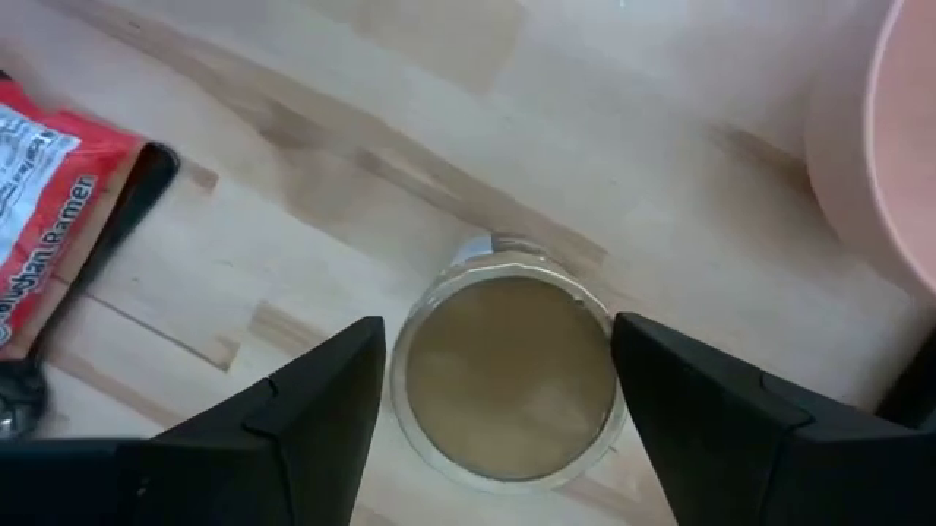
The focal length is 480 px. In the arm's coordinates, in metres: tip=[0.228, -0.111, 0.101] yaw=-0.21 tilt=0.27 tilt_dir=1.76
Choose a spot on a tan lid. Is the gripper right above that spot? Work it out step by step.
Tan lid: pixel (508, 374)
Spot straight below the gripper: (512, 336)
Gap right in the picture ≈ 0.000 m
Gap up in the picture ≈ -0.009 m
Picture right, in the arm's axes = (cos(yaw), sin(yaw)) = (cos(-0.21), sin(-0.21)) = (0.978, -0.208)
Picture up, in the arm's axes = (-sin(yaw), cos(yaw)) = (0.208, 0.978)
Move = gap right · picture right + gap up · picture up = 0.000 · (0.978, -0.208) + (-0.009) · (0.208, 0.978) = (-0.002, -0.009) m
New position = tip + move = (0.228, -0.111) + (-0.002, -0.009) = (0.226, -0.120) m
Length of the move = √((-0.002)² + (-0.009)²) = 0.009 m
Lined up (within 0.02 m)? 0.009 < 0.02, so yes
